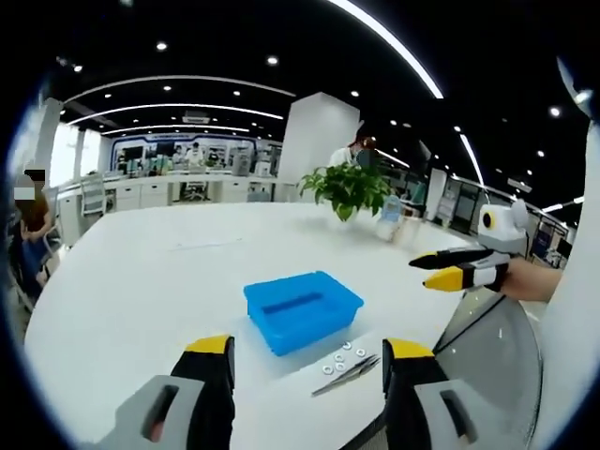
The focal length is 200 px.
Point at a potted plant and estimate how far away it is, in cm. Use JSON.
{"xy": [352, 187], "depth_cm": 72.1}
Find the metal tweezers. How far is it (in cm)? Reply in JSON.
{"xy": [361, 367], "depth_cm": 23.9}
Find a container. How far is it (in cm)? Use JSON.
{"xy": [298, 309], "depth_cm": 34.6}
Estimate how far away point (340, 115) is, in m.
2.827
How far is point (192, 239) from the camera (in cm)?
54.4
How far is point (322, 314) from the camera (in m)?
0.342
